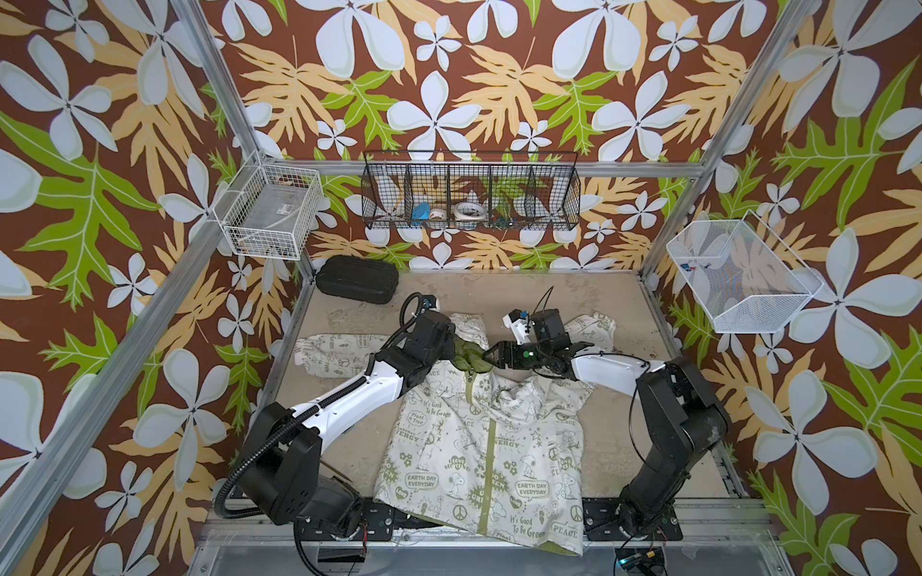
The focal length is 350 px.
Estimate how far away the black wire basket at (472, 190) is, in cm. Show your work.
Opposite edges: (471, 230), (472, 151)
Real size ≈ 21.4 cm
Size in pixels = √((472 − 471)² + (230 − 151)²) = 79 px
Distance from the camera = focal length × real size ÷ size in pixels = 350 × 21.4 ÷ 79 = 94.8 cm
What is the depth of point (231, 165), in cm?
85.4
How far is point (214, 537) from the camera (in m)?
0.740
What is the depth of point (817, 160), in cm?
66.5
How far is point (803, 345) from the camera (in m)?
0.686
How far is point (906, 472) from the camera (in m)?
0.520
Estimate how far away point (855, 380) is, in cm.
58.7
